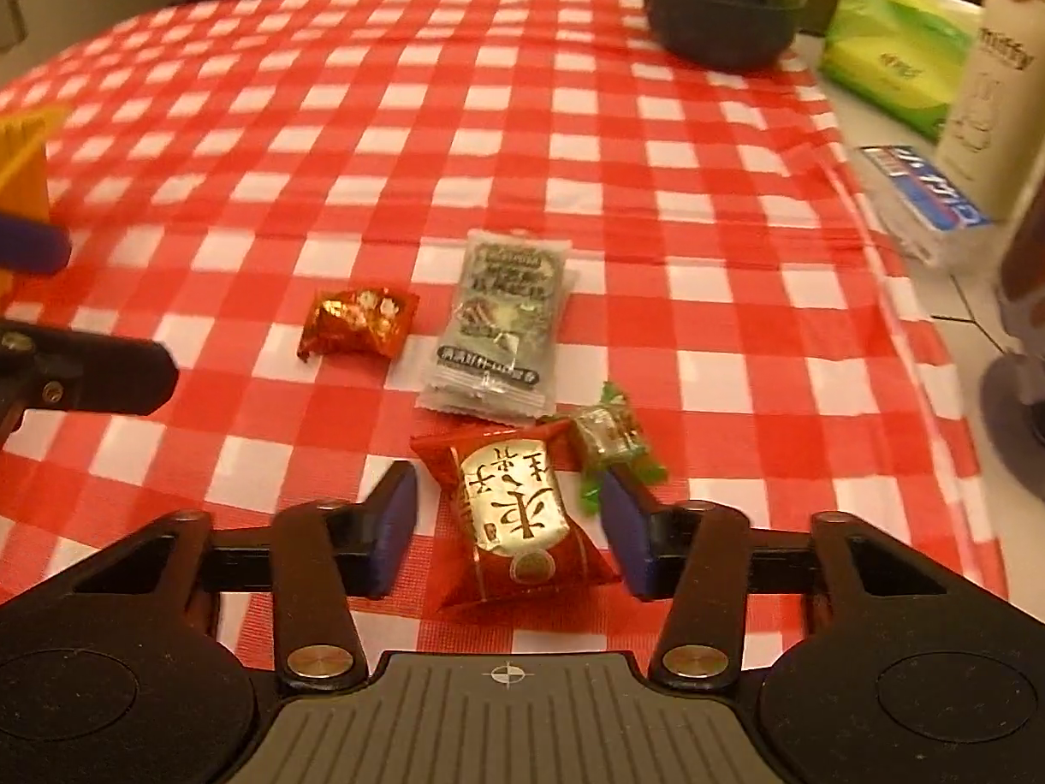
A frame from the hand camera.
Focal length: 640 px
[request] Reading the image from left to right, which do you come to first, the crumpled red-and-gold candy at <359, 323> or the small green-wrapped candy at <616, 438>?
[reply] the crumpled red-and-gold candy
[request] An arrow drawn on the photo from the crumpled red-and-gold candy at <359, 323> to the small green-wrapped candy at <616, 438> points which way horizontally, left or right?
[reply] right
